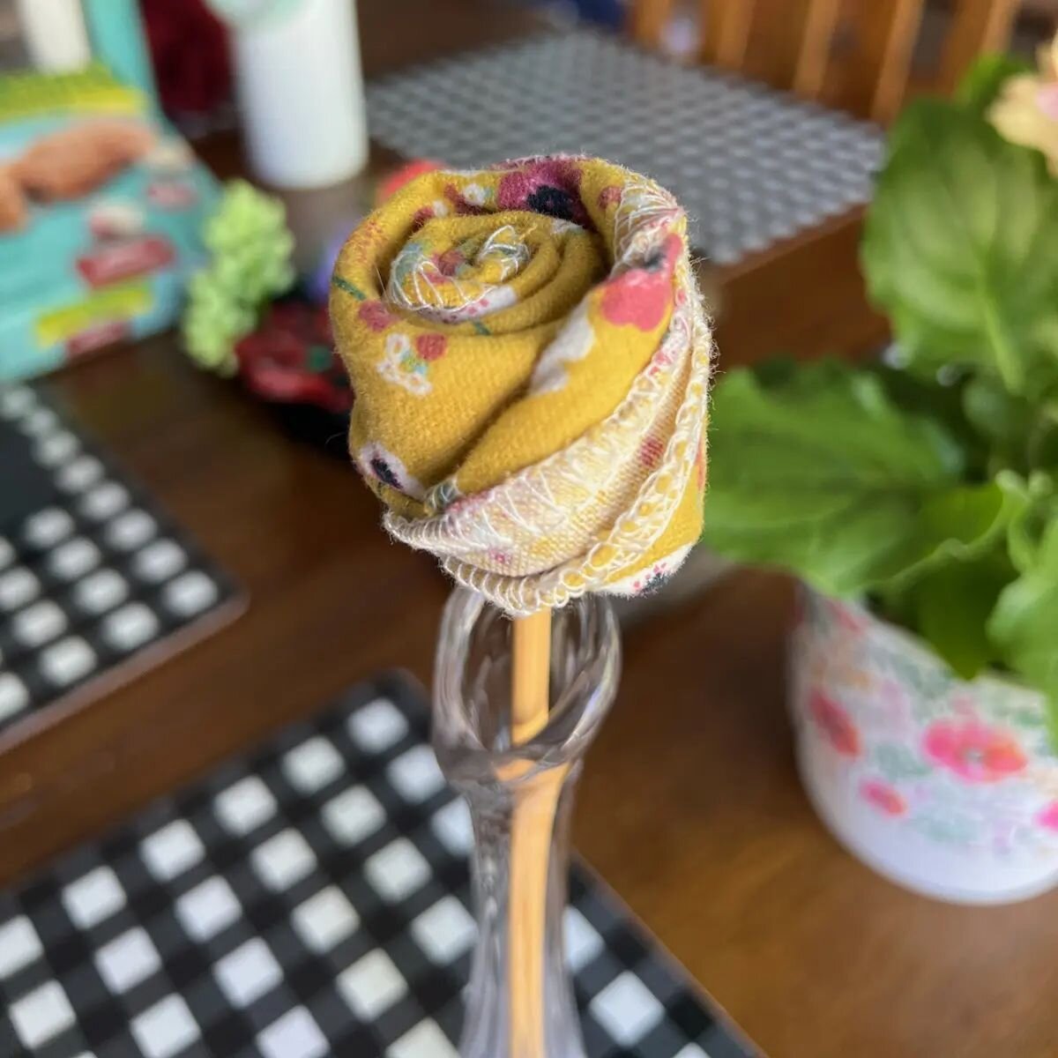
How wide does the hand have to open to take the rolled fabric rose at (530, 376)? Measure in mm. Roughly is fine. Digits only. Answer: 58
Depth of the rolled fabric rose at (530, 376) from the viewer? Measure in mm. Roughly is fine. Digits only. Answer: 265
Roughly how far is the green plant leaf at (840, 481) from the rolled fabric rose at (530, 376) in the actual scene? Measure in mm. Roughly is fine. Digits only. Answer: 115
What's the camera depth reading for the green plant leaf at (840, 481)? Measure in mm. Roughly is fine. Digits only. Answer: 358
